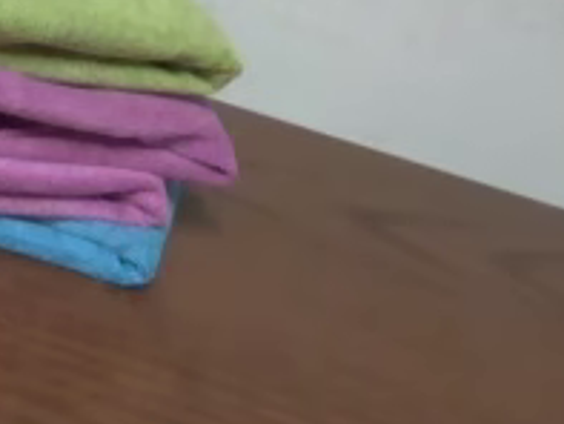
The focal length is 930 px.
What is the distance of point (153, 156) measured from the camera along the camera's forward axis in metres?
0.40

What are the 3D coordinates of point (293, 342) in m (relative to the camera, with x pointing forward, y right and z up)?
(0.428, 0.003, -0.058)

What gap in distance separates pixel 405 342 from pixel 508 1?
0.28m

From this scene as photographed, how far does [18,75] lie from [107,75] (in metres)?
0.04

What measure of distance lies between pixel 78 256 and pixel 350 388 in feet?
0.43

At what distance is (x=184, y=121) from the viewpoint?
1.337 ft

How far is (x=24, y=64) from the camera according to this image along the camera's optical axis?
0.37m

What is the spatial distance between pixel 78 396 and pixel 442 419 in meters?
0.17

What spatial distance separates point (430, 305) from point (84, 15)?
0.786 feet

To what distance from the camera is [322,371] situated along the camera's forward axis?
41.8 cm

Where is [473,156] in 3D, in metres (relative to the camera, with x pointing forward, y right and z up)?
(0.694, 0.131, 0.040)

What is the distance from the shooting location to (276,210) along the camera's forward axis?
20.68 inches

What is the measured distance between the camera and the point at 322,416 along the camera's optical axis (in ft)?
1.28

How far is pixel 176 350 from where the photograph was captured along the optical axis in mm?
387

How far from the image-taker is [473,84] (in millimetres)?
669

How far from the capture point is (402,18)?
641mm

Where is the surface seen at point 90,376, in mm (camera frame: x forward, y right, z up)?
(352, -74, -63)

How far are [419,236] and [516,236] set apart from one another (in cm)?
8.6
